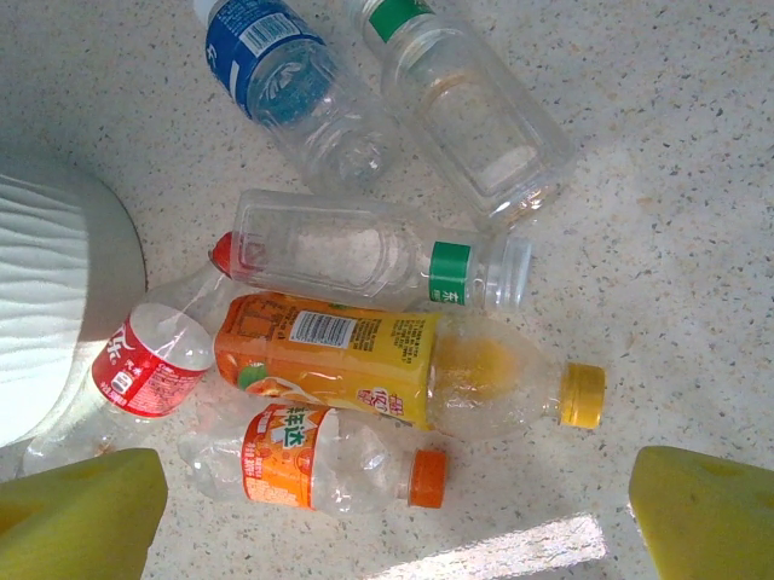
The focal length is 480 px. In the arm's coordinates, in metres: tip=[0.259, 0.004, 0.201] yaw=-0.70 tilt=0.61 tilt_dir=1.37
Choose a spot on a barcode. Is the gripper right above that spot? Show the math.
Barcode: pixel (312, 329)
Going straight down, the gripper lands at: (487, 385)
Error right in the picture ≈ -0.090 m
Error up in the picture ≈ 0.028 m
Picture right, in the arm's axes = (cos(yaw), sin(yaw)) = (cos(-0.70), sin(-0.70)) = (0.765, -0.644)
Picture up, in the arm's axes = (-sin(yaw), cos(yaw)) = (0.644, 0.765)
Move = error right · picture right + error up · picture up = -0.090 · (0.765, -0.644) + 0.028 · (0.644, 0.765) = (-0.051, 0.079) m
New position = tip + move = (0.259, 0.004) + (-0.051, 0.079) = (0.208, 0.083) m
Length of the move = √((-0.051)² + 0.079²) = 0.094 m
Lined up (within 0.02 m)? 0.094 ≥ 0.02, so no
